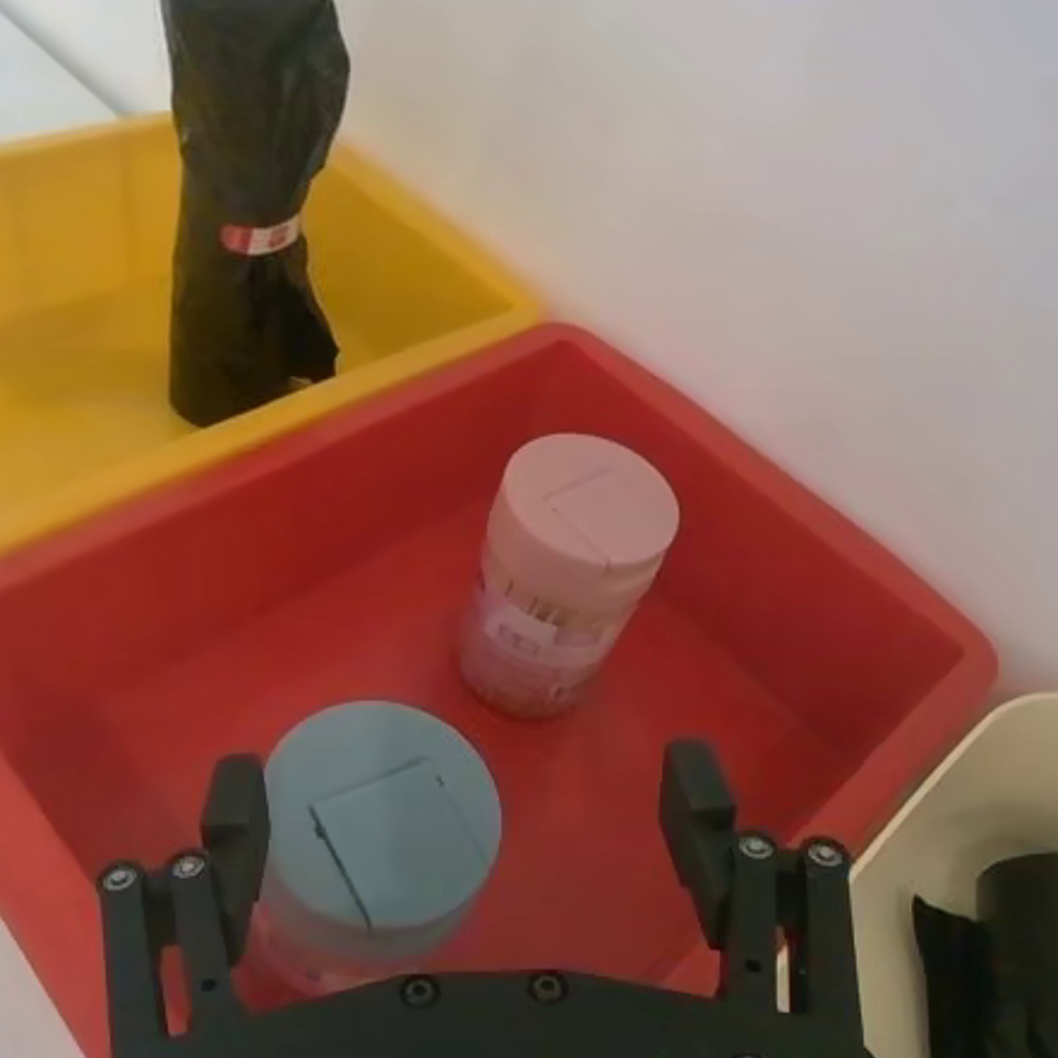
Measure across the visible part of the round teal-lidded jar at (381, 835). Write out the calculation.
Real span ≈ 5.1 cm
Edges: (377, 963), (387, 701)
Span in the image = √((387 - 377)² + (963 - 701)²) = 262 px
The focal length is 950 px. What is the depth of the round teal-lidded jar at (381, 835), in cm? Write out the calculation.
Distance = focal length · real span / span in the image = 950 · 5.1 / 262 = 18.5 cm
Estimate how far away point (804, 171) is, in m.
0.263
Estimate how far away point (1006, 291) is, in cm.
23.9
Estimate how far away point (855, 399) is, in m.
0.280
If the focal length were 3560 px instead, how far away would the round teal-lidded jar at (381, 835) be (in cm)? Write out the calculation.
Distance = focal length · real span / span in the image = 3560 · 5.1 / 262 = 69.3 cm
